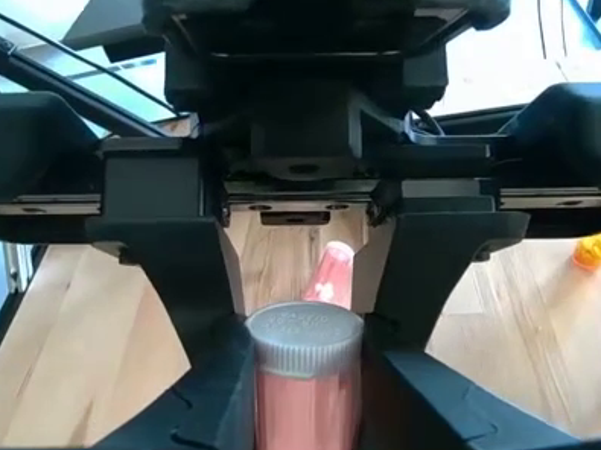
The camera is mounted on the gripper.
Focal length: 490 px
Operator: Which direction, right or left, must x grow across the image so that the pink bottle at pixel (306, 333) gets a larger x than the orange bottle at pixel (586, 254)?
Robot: left
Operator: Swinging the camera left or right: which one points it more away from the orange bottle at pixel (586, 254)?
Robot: left
